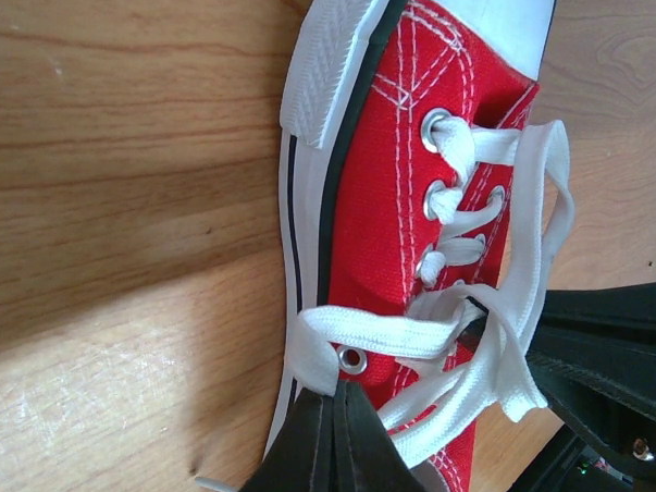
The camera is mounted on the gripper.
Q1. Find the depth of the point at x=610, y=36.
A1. About 10.1 in

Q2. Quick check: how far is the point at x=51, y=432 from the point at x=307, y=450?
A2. About 2.9 in

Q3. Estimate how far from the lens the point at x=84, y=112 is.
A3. About 3.5 in

